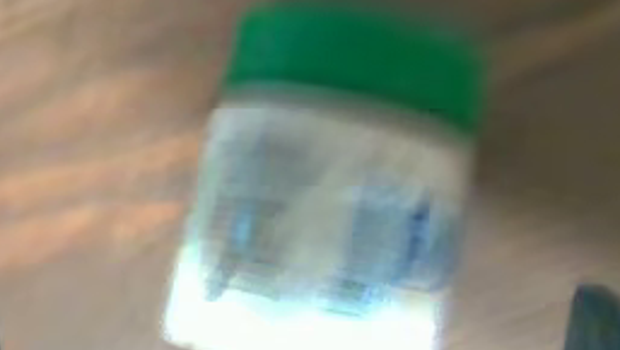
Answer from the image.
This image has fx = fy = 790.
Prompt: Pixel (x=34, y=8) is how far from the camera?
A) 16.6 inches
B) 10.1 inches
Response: B) 10.1 inches

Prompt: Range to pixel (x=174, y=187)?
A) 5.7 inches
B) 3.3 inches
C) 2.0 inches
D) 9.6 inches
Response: D) 9.6 inches

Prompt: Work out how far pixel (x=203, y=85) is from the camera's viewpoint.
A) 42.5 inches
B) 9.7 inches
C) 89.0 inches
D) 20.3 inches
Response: B) 9.7 inches

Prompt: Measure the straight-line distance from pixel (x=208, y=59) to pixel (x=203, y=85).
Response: 0.3 inches

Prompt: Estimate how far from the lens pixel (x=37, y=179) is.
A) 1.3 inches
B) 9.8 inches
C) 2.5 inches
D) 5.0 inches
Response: B) 9.8 inches

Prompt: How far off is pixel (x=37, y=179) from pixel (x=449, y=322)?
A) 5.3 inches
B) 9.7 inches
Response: A) 5.3 inches

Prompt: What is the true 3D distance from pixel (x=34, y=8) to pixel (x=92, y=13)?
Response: 0.8 inches

